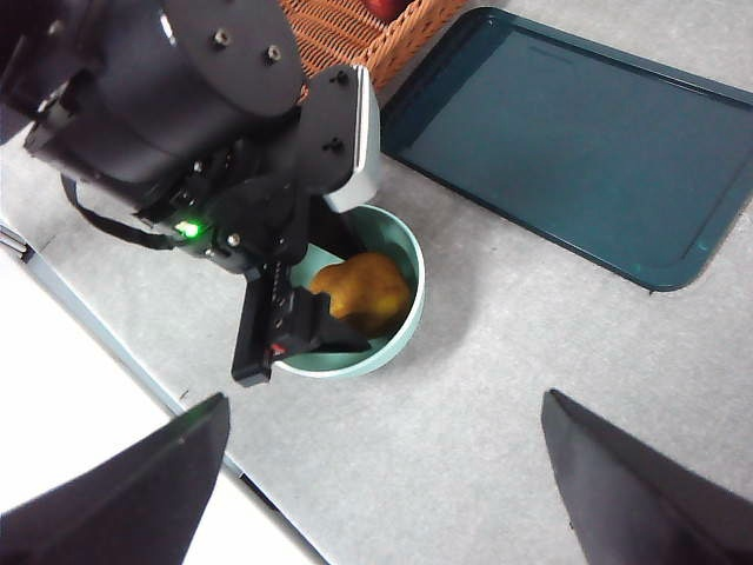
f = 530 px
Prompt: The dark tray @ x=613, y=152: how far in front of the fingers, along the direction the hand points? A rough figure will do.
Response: 11 in more.

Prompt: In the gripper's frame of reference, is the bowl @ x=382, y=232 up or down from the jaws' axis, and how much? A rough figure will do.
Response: Go 1 in down.

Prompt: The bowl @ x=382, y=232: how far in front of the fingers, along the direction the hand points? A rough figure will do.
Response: 9 in more.

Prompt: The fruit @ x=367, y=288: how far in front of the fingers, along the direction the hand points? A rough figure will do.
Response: 8 in more.

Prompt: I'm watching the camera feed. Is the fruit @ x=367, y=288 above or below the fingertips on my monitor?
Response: The fruit @ x=367, y=288 appears above the fingertips in the image.

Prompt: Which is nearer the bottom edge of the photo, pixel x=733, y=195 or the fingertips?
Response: The fingertips are closer to the bottom edge than pixel x=733, y=195.

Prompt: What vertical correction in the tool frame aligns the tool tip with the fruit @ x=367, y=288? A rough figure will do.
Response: You'd move 2 in down.

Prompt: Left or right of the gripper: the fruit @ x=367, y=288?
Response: left

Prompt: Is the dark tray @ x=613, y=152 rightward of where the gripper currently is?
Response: Yes

